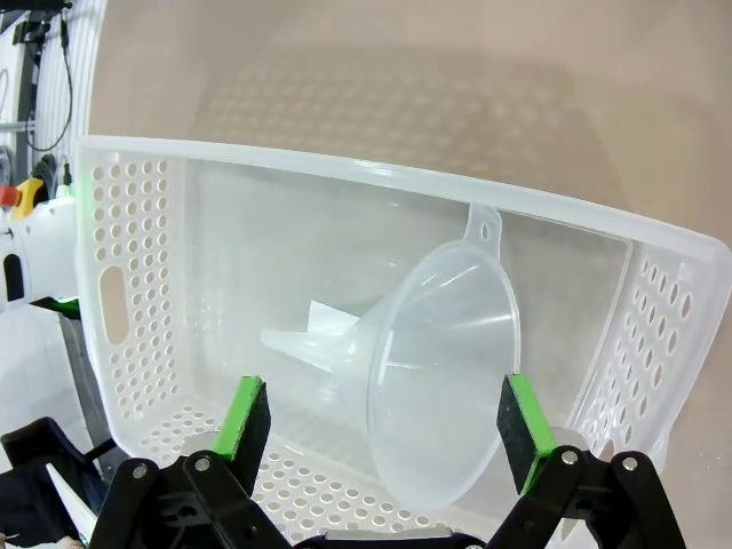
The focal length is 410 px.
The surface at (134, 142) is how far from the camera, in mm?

approx. 164 millimeters

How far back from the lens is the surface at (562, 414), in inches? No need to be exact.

approx. 7 inches

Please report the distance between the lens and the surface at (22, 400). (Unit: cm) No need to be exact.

approx. 180 centimeters

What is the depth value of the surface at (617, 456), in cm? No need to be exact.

approx. 9 centimeters

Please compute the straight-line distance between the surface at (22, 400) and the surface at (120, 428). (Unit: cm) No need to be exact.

approx. 256 centimeters

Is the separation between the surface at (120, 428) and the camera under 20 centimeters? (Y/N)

N

